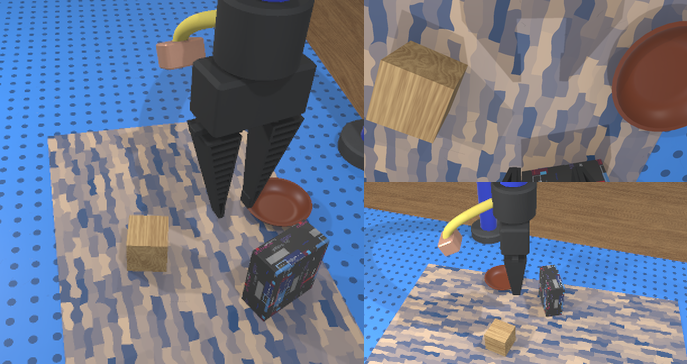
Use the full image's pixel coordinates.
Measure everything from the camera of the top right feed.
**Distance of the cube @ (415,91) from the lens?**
roughly 142 millimeters

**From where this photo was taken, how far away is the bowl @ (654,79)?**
roughly 180 millimeters

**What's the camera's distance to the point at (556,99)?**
roughly 190 millimeters

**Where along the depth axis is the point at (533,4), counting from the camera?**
roughly 161 millimeters

